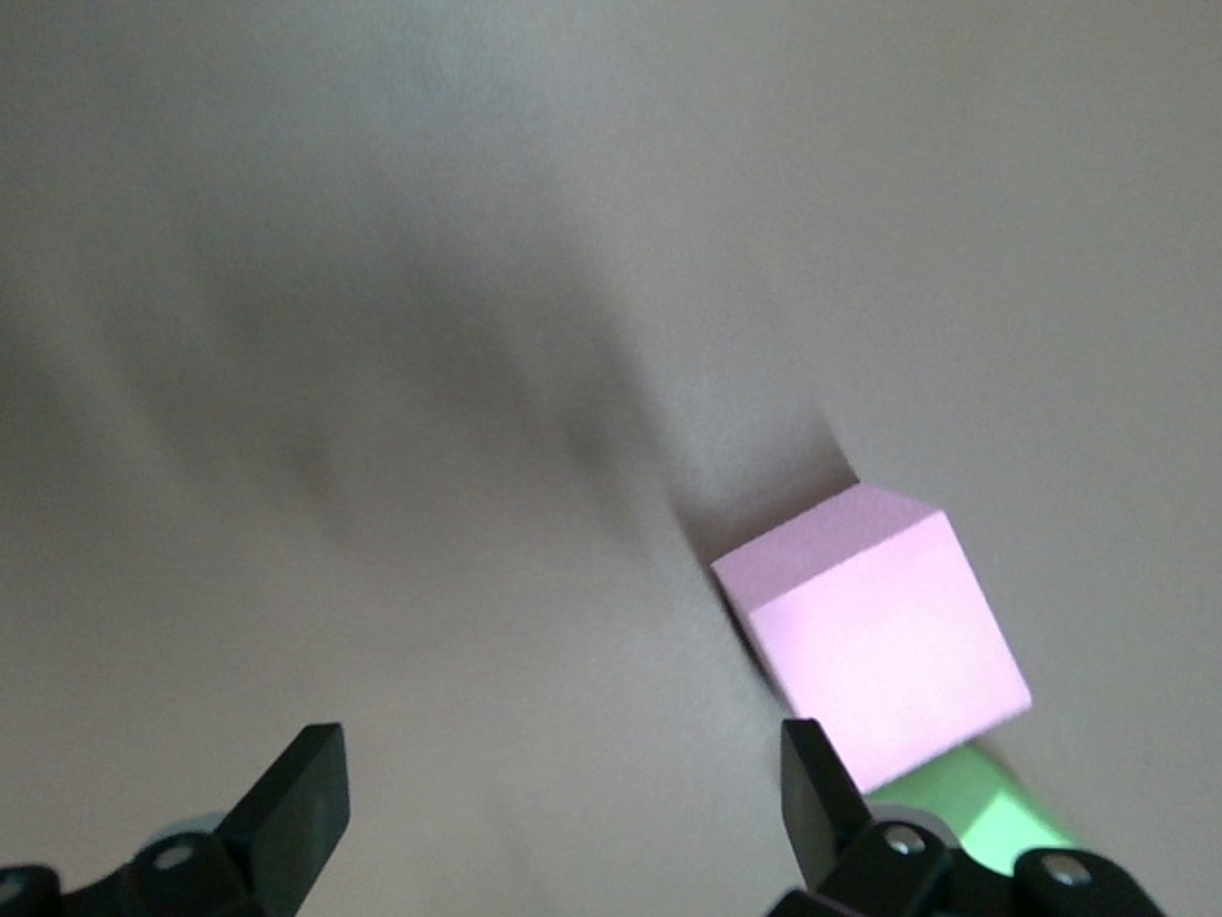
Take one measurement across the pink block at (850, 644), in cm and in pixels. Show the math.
Actual size ~ 6.1 cm
Opposite edges: (773, 685), (976, 578)
Apparent size = sqrt((976 - 773)**2 + (685 - 578)**2) = 229 px
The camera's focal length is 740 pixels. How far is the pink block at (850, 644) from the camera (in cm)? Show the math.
Distance from the camera = focal length * actual size / apparent size = 740 * 6.1 / 229 = 19.7 cm
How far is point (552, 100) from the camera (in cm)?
24.2
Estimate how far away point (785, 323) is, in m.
0.251
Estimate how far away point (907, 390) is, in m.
0.254
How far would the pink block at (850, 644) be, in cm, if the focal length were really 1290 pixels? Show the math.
Distance from the camera = focal length * actual size / apparent size = 1290 * 6.1 / 229 = 34.4 cm
